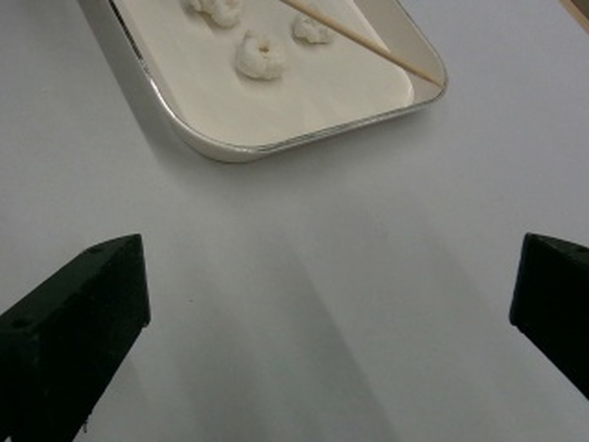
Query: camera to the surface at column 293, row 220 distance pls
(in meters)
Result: 0.156
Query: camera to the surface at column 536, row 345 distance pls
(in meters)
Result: 0.086
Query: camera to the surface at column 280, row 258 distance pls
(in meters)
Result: 0.147
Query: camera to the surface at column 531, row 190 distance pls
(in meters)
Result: 0.220
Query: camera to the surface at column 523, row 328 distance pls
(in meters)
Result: 0.089
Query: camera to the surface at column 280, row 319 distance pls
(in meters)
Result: 0.137
